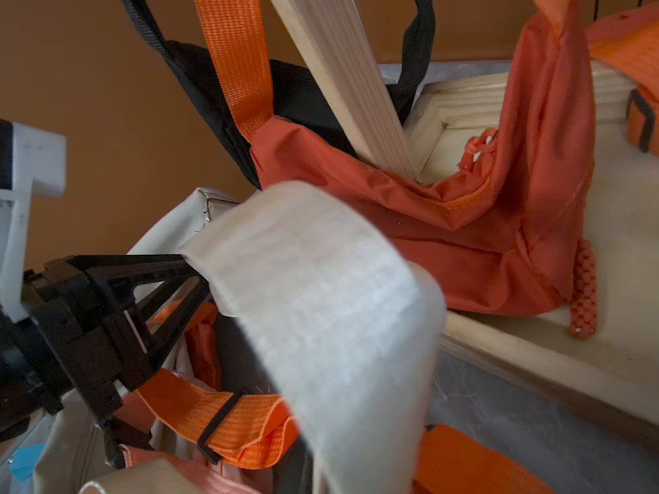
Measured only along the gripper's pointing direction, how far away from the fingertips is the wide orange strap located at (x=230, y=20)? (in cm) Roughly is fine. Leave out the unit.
17
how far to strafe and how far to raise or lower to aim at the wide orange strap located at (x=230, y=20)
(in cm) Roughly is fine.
6 to the left, 13 up
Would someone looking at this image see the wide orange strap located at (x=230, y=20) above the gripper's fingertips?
yes
